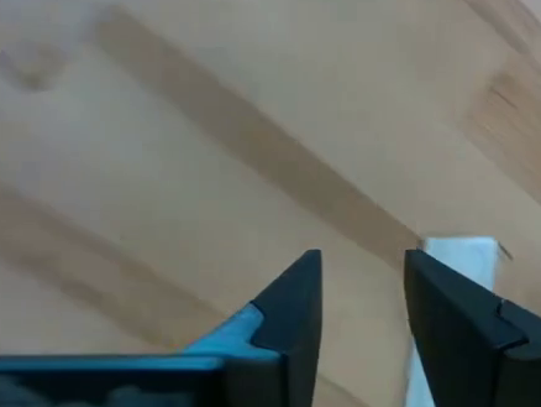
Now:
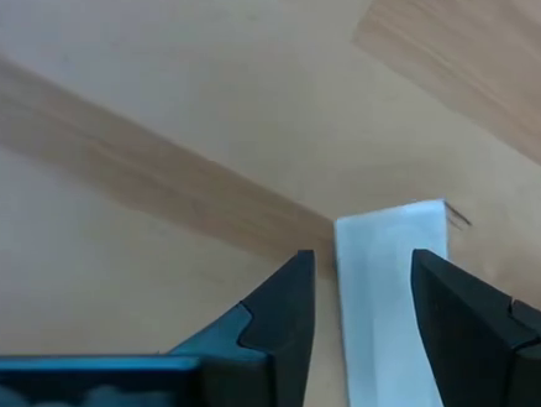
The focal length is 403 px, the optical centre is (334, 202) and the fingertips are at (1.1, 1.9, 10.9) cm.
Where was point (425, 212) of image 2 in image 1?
[481, 243]
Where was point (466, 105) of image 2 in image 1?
[520, 179]
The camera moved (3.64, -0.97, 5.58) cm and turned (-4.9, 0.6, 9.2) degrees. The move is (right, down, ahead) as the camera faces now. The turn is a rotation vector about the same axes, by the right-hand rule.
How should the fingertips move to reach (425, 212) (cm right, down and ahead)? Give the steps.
Same point in image 1: (481, 243)
Lens distortion: small
Corrected for the turn = (481, 243) rotated by (4.9, -0.6, -9.2) degrees = (478, 185)
Parallax in x = 478 - 425 = 53 px
Pixels from centre = 478 - 334 = 144 px
Depth = (focal length · move right - pixels from centre · move ahead) / parallax = (403 · 3.64 - 144 · 5.58) / 53 = (1466.92 - 803.52) / 53 = 663.4 / 53 = 12.5 cm
Right of the camera = (x - centre x) · depth / focal length = (425 - 334) · 12.5 / 403 = 2.8 cm
Down from the camera = (y - centre y) · depth / focal length = (212 - 202) · 12.5 / 403 = 0.3 cm
From the fingertips = (right, down, depth) - fingertips = (2.8, 0.3, 12.5) - (1.1, 1.9, 10.9) = (1.7, -1.6, 1.6) cm
Would closing now pinch that exact spot? no
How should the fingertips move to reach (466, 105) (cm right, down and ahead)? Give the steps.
Same point in image 1: (520, 179)
Lens distortion: small
Corrected for the turn = (520, 179) rotated by (4.9, -0.6, -9.2) degrees = (508, 115)
Parallax in x = 508 - 466 = 42 px
Pixels from centre = 508 - 334 = 174 px
Depth = (focal length · move right - pixels from centre · move ahead) / parallax = (403 · 3.64 - 174 · 5.58) / 42 = (1466.92 - 970.92) / 42 = 496 / 42 = 11.8 cm
Right of the camera = (x - centre x) · depth / focal length = (466 - 334) · 11.8 / 403 = 3.9 cm
Down from the camera = (y - centre y) · depth / focal length = (105 - 202) · 11.8 / 403 = -2.8 cm
From the fingertips = (right, down, depth) - fingertips = (3.9, -2.8, 11.8) - (1.1, 1.9, 10.9) = (2.8, -4.7, 0.9) cm
Would closing now pinch that exact spot? no
